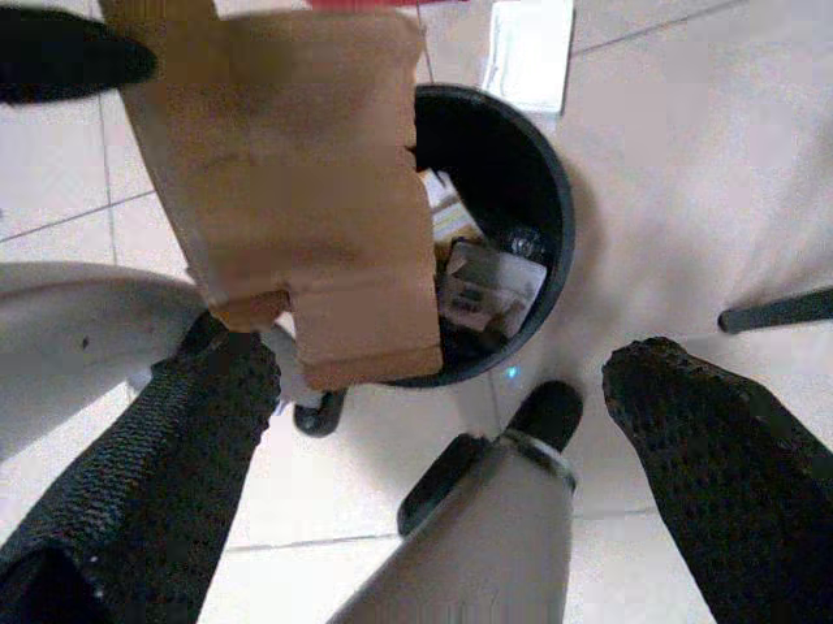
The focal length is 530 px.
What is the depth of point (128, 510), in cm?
5.8
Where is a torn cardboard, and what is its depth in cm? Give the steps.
Position in the image: (273, 120)
Edges: (160, 197), (420, 182)
Span in pixels = sqrt((420 - 160)^2 + (197 - 182)^2) = 260 px
Actual span ≈ 13.7 cm
Depth = focal length * actual span / span in pixels = 530 * 13.7 / 260 = 27.9 cm
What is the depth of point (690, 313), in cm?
56.7
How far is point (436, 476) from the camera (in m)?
0.29
